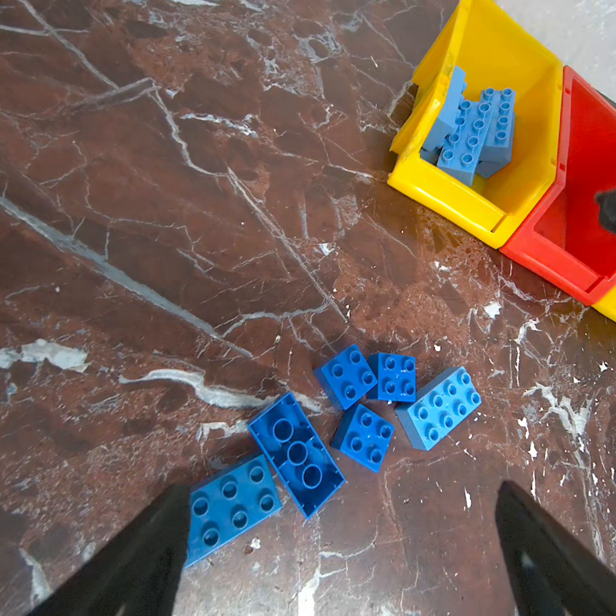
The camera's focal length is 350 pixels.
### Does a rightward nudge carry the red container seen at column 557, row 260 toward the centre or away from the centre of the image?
away from the centre

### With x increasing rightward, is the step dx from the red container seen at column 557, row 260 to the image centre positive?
no

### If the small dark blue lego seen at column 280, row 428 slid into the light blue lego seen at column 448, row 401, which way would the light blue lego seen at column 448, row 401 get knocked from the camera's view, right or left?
right

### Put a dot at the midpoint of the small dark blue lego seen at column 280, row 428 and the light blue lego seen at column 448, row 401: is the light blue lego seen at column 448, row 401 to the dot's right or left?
right

